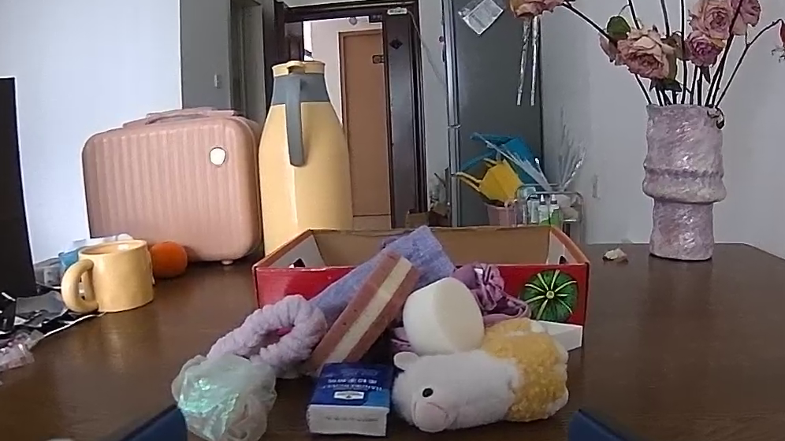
1. Suppose someone mistakenly exchanged the positions of the yellow puff at pixel (x=516, y=342) and the blue tissue pack at pixel (x=349, y=402). Would the yellow puff at pixel (x=516, y=342) end up on the left or right of the blue tissue pack at pixel (x=349, y=402) from this camera's view?
(A) right
(B) left
B
2. A horizontal scan of the image sees the yellow puff at pixel (x=516, y=342) before the blue tissue pack at pixel (x=349, y=402). At which edge, left or right, does the scan finish?
(A) left
(B) right
A
